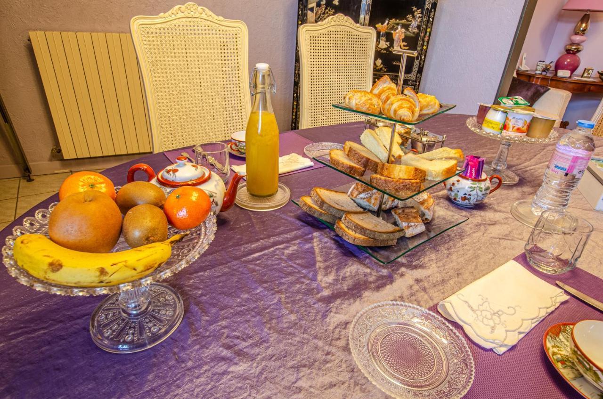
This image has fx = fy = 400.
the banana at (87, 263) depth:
44 cm
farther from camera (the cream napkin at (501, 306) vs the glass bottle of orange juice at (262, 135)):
the glass bottle of orange juice
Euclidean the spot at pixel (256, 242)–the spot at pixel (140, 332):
24 cm
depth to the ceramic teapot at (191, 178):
67 cm
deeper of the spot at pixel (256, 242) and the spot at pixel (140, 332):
the spot at pixel (256, 242)
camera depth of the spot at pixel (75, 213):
47 cm
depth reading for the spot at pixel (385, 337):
53 cm
